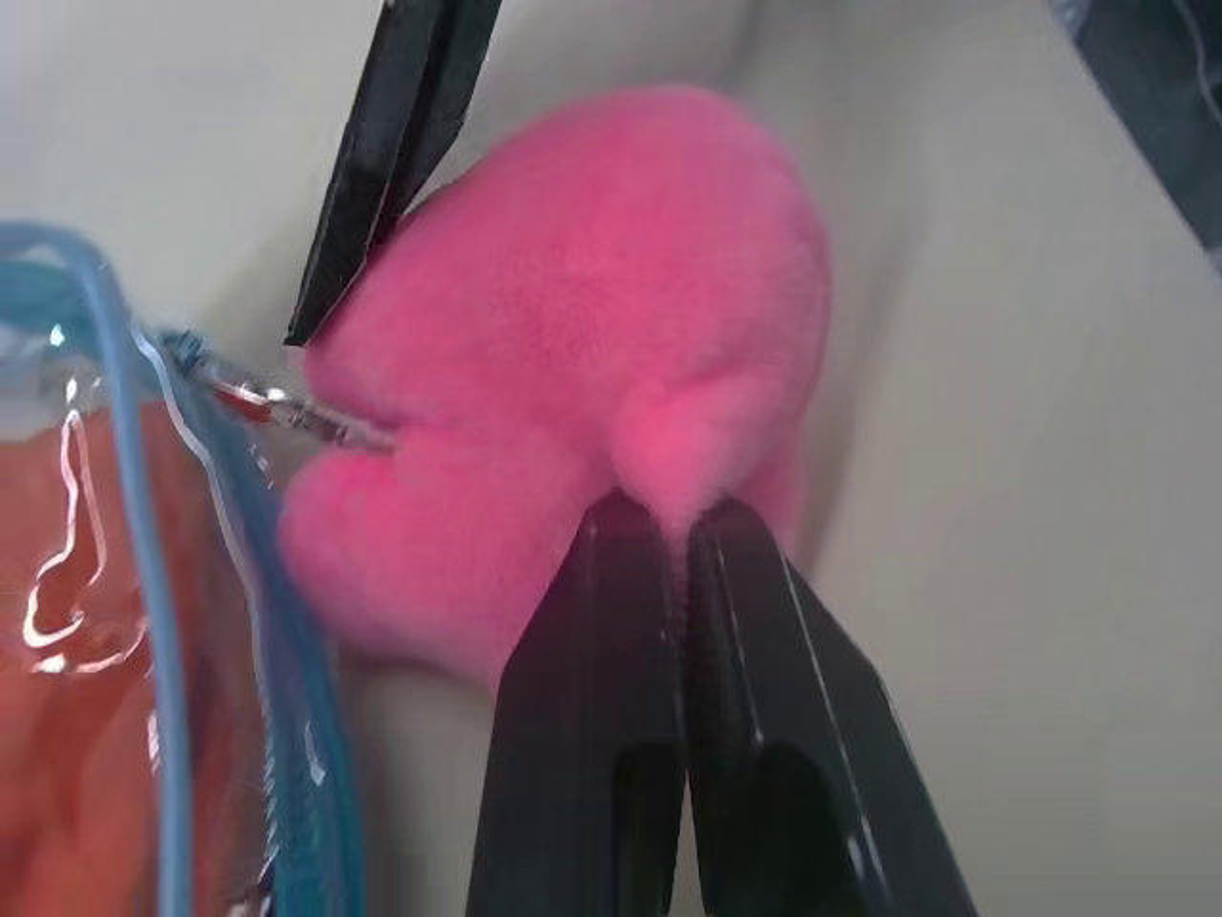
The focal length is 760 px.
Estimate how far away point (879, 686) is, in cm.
6.4
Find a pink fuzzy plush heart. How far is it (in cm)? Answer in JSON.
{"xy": [575, 344], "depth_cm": 9.5}
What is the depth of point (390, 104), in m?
0.116
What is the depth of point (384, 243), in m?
0.125
